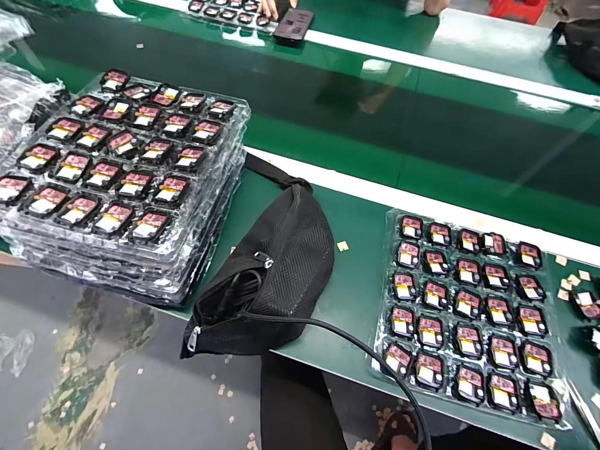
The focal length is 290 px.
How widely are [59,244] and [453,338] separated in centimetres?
56.8

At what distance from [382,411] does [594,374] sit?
2.347ft

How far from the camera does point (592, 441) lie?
38.7cm

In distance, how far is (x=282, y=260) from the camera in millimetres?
373

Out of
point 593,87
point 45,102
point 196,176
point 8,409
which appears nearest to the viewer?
point 196,176

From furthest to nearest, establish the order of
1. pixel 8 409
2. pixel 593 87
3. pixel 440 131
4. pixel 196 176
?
pixel 440 131, pixel 8 409, pixel 593 87, pixel 196 176

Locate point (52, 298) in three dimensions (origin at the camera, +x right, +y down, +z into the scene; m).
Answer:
(-0.953, 0.285, 1.117)

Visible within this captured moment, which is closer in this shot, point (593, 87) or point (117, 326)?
point (593, 87)

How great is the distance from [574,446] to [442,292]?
0.810ft

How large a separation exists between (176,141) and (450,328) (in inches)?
19.34

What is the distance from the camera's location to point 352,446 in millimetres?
955

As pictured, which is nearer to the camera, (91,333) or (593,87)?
(593,87)

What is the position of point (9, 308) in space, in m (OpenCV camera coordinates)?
(-1.067, 0.305, 1.066)

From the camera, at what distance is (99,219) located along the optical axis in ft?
1.167

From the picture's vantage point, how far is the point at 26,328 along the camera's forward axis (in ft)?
3.459

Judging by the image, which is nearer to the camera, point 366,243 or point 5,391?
point 366,243

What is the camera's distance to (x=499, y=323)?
0.449m

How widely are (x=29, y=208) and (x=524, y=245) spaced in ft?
2.407

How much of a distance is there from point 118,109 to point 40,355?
3.536 ft

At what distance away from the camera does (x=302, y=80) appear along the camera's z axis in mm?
1167

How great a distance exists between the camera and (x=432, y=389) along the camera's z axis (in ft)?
1.300

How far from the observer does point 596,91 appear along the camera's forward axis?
0.749 metres

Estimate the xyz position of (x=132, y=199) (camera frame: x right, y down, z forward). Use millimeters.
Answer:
(-213, -32, 370)
